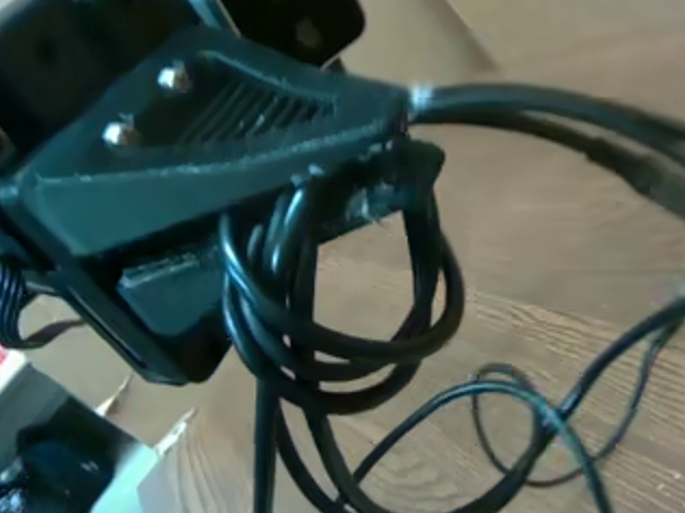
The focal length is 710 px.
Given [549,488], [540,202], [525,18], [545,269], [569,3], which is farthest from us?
[525,18]

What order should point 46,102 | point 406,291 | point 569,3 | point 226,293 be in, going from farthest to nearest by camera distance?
point 569,3 → point 406,291 → point 46,102 → point 226,293

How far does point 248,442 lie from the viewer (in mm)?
810

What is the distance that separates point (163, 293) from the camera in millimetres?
163

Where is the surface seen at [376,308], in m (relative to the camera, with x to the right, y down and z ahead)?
(0.040, 0.061, 0.814)

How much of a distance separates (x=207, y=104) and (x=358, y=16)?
0.084 meters

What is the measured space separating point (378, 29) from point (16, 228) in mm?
973

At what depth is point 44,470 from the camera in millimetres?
2854

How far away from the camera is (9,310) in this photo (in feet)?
0.646

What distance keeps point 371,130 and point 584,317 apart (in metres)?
0.453

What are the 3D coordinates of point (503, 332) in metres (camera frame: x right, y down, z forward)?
(0.140, 0.066, 0.601)

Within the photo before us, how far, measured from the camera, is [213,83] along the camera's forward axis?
0.168 meters

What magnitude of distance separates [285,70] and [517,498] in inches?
15.31

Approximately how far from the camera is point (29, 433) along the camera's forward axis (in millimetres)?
2962

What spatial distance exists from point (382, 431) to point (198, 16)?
487 mm

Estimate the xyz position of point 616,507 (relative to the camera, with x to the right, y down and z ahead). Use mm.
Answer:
(162, 148, 403)

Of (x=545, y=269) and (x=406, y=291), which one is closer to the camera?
(x=545, y=269)

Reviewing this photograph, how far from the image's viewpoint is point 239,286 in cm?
13.9

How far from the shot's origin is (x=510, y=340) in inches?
23.16

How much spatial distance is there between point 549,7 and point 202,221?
85.3 cm

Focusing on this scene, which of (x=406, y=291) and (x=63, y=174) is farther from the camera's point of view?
(x=406, y=291)

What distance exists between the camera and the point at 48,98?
170mm

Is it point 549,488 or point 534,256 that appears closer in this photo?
point 549,488
